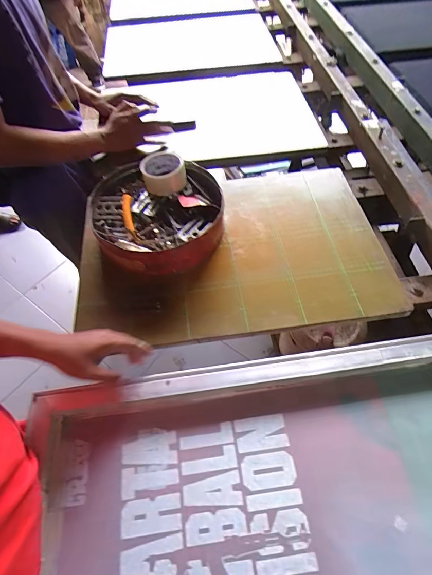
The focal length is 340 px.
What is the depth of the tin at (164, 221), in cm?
68.7
